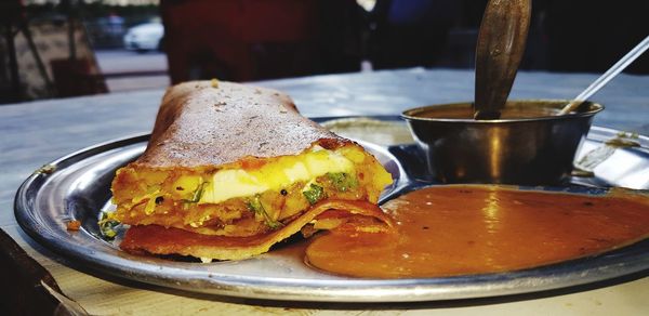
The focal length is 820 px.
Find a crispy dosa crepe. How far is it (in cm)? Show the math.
Position in the image: (240, 175)
Edges: (113, 182), (387, 173)
Apparent size = sqrt((387 - 113)**2 + (182 - 173)**2) = 274 px
Real size ~ 9.6 cm
Depth = focal length * real size / apparent size = 820 * 9.6 / 274 = 28.7 cm
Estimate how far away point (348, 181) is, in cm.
29.4
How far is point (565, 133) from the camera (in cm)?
33.2
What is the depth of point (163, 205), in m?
0.280
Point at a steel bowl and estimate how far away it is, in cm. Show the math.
Position in the image: (502, 141)
Edges: (418, 143), (584, 136)
Apparent size = sqrt((584 - 418)**2 + (143 - 136)**2) = 166 px
Real size ~ 6.9 cm
Depth = focal length * real size / apparent size = 820 * 6.9 / 166 = 34.1 cm
